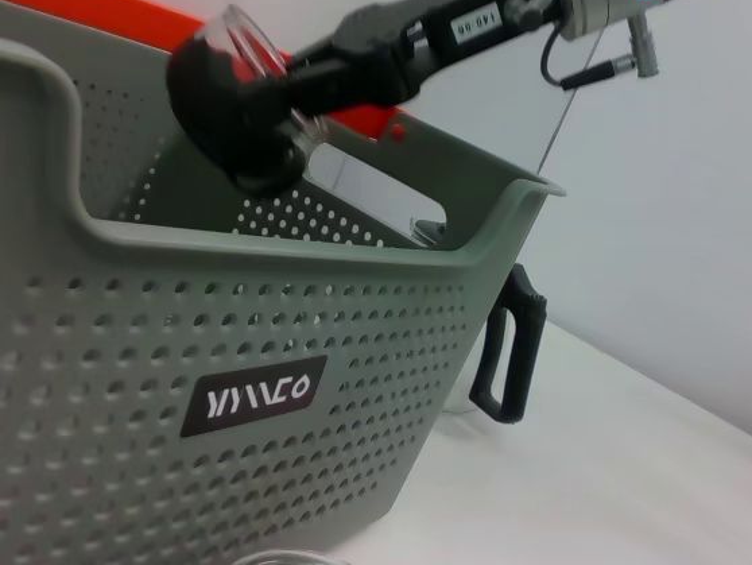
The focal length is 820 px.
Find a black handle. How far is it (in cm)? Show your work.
Location: (519, 298)
Opposite edges: (494, 418), (526, 273)
Size in pixels = sqrt((526 - 494)^2 + (418 - 273)^2) = 148 px
True size ≈ 10.3 cm
Distance = focal length * true size / size in pixels = 820 * 10.3 / 148 = 57.1 cm
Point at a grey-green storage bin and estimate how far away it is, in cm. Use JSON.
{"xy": [144, 282], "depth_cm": 21.7}
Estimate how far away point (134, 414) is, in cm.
23.6
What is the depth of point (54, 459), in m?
0.222
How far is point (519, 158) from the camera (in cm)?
98.5
